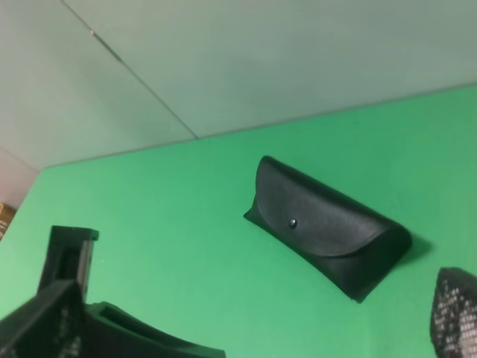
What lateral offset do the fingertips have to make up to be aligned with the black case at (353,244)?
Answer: 9.2 centimeters right
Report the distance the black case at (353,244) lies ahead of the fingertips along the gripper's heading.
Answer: 22.4 centimeters
